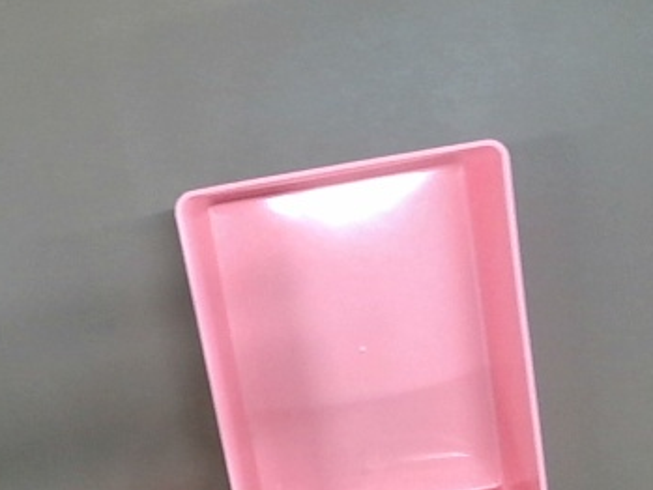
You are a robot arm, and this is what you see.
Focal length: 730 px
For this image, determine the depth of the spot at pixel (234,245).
0.619 metres

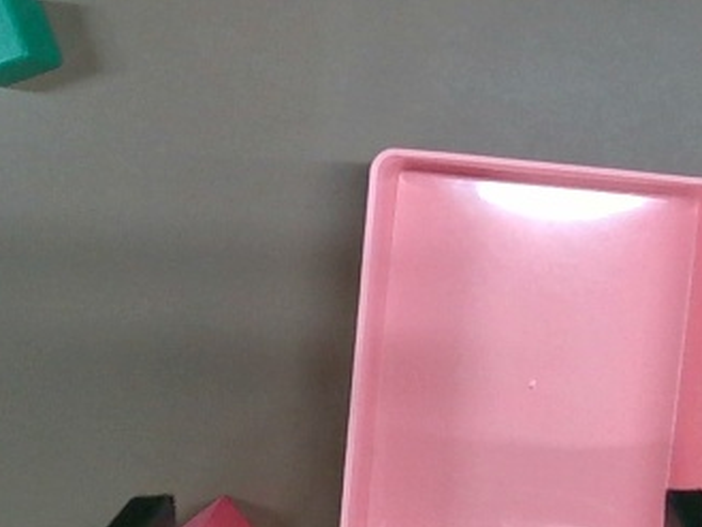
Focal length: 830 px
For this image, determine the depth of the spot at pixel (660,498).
0.590 metres

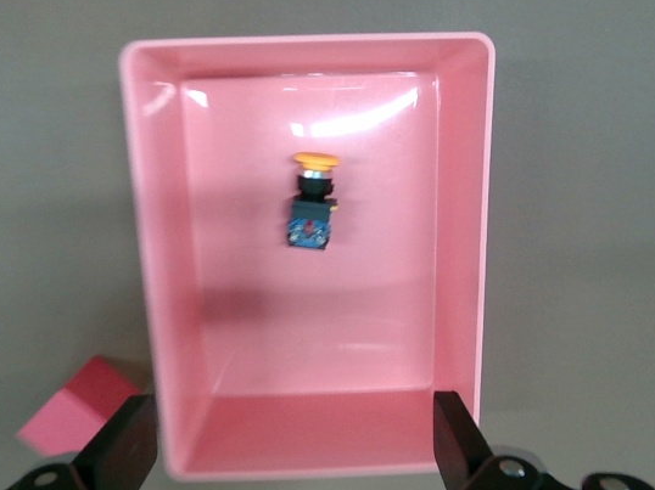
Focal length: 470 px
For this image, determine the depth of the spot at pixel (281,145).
0.404 metres

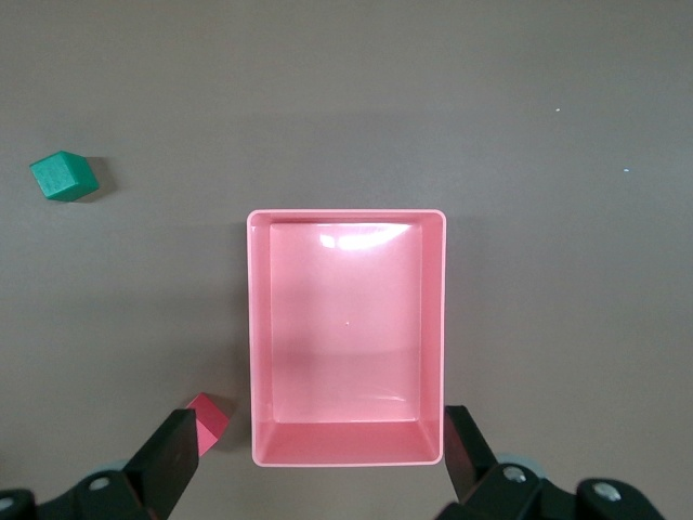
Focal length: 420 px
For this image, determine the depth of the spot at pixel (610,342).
0.617 metres

